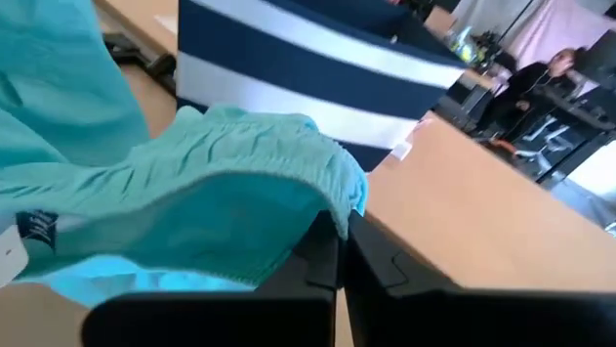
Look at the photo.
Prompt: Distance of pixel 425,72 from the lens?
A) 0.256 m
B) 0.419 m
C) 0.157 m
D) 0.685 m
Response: B

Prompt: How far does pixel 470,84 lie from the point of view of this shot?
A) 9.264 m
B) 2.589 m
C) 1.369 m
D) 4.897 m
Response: B

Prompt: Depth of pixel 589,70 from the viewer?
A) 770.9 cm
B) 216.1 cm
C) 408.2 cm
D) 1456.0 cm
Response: B

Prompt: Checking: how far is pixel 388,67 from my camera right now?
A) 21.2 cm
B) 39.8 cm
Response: B

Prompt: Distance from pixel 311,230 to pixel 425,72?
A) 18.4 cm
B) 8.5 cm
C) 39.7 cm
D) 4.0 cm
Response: C

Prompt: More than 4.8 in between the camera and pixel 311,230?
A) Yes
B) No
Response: B

